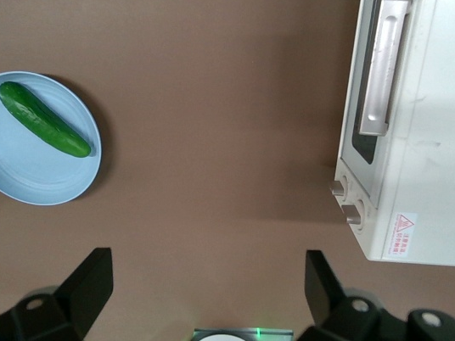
Q1. Work out how much the end effector should move sideways and vertically to point at the silver bar handle seen at (393, 10).
[a] left 16 cm, then up 15 cm [b] right 16 cm, then down 15 cm [c] right 16 cm, then up 15 cm [d] left 16 cm, then down 15 cm
A1. c

Q2. Along the tool's pointing axis, how far past the tip is the silver bar handle seen at (393, 10)?
[a] 17 cm [b] 24 cm
A2. a

